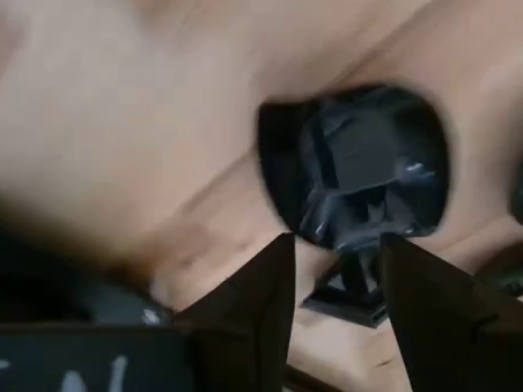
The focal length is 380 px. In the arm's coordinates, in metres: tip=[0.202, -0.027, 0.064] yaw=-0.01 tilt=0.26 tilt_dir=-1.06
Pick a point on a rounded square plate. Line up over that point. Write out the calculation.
Rounded square plate: at (355, 160)
Spot straight below the gripper: (311, 157)
Error right in the picture: about 0.019 m
Error up in the picture: about -0.002 m
Picture right, in the arm's axes = (cos(yaw), sin(yaw)) = (cos(-0.01), sin(-0.01)) = (1.000, -0.010)
Picture up, in the arm's axes = (-sin(yaw), cos(yaw)) = (0.010, 1.000)
Move = error right * picture right + error up * picture up = 0.019 * (1.000, -0.010) + (-0.002) * (0.010, 1.000) = (0.019, -0.002) m
Target = tip + move = (0.202, -0.027) + (0.019, -0.002) = (0.221, -0.029) m
Length of the move = sqrt(0.019^2 + (-0.002)^2) = 0.019 m
Lined up already (within 0.02 m)? 0.019 < 0.02, so yes
